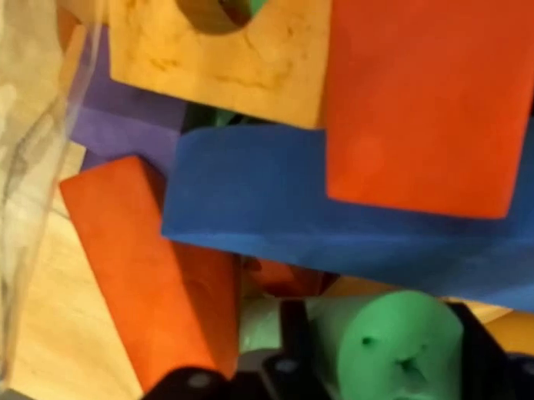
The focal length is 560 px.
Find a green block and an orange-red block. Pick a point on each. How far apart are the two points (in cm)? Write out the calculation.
Green block: pixel (402, 361), depth ≈ 14.3 cm
Orange-red block: pixel (432, 108), depth ≈ 10.0 cm
Difference in the image plane ≈ 5.1 cm
Depth difference = 14.3 − 10.0 = 4.3 cm
Straight-line distance = √(difference in the image plane² + depth difference²) = √(5.1² + 4.3²) = 6.7 cm
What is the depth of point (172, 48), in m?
0.155
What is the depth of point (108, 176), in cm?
19.1
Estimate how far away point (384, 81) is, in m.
0.101
